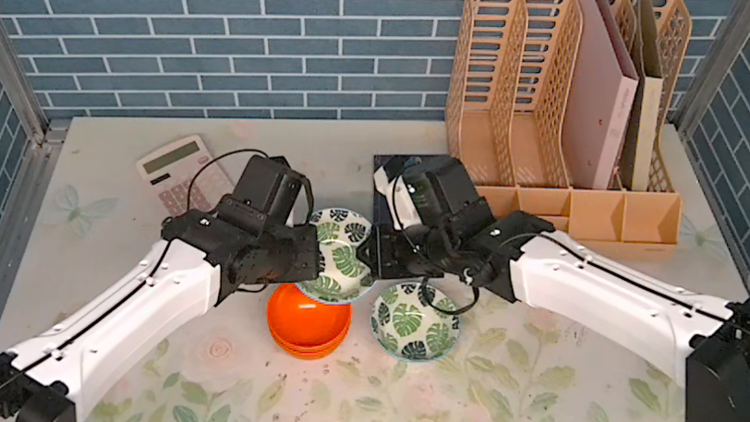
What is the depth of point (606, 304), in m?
0.551
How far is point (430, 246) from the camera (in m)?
0.740
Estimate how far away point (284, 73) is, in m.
1.194
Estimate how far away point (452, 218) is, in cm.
68.7
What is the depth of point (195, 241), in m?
0.610
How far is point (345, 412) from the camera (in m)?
0.900
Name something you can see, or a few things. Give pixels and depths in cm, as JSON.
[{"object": "tan folder", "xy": [647, 133], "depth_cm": 94.8}, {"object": "pink folder", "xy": [603, 80], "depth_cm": 89.9}]
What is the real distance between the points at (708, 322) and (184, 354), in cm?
67.6
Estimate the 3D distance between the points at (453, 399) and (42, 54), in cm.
86.2
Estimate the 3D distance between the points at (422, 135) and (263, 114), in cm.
29.5
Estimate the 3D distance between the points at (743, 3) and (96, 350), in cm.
106.9
